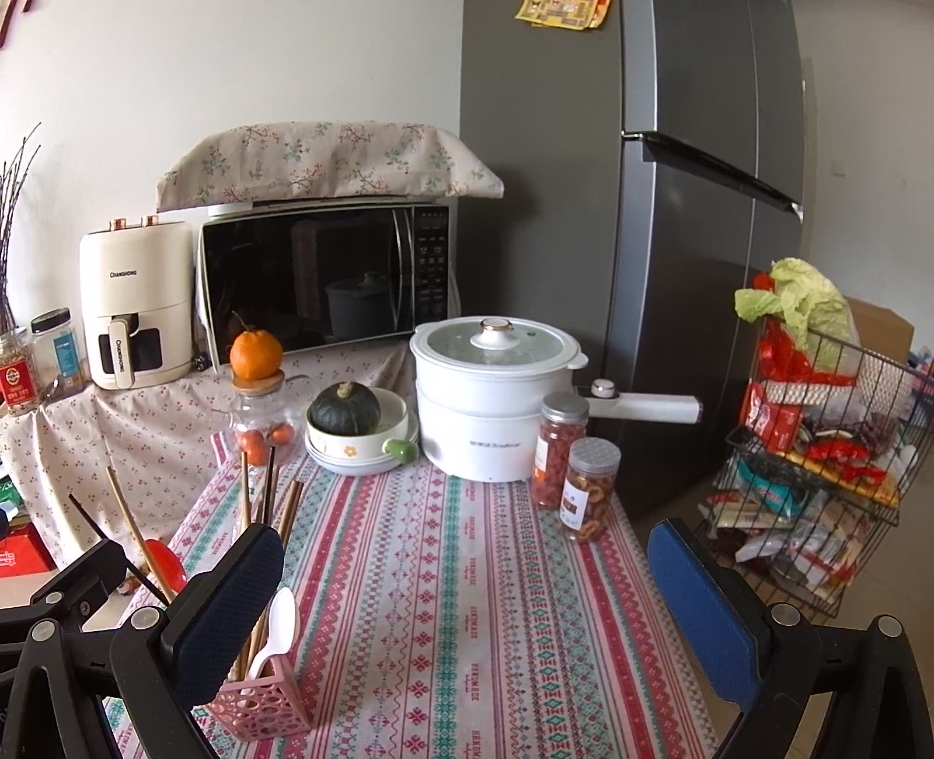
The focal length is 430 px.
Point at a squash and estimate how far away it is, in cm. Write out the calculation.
Location: (351, 418)
Endpoints: (307, 408), (380, 408)
Size in the image = 380 − 307 = 73 px
Real size ≈ 11.0 cm
Depth = focal length × real size / size in the image = 430 × 11.0 / 73 = 64.8 cm
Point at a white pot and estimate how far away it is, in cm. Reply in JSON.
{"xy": [497, 397], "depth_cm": 53.2}
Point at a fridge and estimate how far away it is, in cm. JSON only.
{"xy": [672, 234], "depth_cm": 65.4}
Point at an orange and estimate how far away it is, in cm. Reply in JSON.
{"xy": [257, 355], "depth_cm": 57.7}
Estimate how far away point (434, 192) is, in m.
0.723
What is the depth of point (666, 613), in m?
0.391
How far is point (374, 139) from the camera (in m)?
0.635
